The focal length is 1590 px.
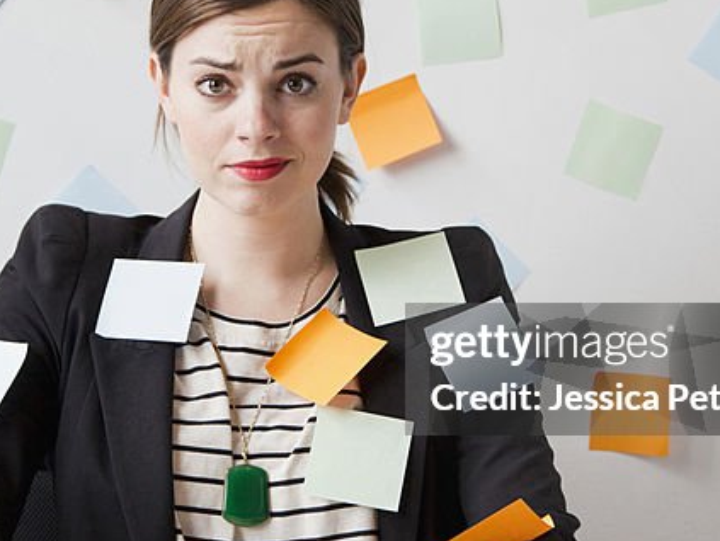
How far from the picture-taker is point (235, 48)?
1.57 m

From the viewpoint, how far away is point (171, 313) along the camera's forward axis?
1.57 metres

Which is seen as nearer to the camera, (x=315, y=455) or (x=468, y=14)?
(x=315, y=455)

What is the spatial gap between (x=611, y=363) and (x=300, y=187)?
0.62m

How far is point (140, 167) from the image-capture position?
205 cm

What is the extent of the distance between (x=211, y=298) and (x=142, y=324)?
93 millimetres

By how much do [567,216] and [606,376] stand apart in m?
0.21

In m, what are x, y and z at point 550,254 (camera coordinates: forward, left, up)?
(2.05, -0.24, 0.02)

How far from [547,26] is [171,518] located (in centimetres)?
86

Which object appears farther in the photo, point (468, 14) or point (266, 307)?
point (468, 14)

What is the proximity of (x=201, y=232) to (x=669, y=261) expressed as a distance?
68 cm

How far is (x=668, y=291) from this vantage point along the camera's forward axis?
80.6 inches

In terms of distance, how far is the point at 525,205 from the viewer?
205cm

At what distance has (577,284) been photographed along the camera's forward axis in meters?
2.05

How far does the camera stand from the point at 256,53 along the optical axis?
1.57 meters

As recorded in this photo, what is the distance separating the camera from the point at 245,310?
162cm

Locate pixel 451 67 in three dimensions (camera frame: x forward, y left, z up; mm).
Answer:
(2029, -117, 260)

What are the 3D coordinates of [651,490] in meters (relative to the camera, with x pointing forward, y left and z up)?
(2.09, -0.37, -0.28)

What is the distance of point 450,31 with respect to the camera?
2024 millimetres

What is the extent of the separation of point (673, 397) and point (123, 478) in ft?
2.73

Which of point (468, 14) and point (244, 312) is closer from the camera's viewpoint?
point (244, 312)
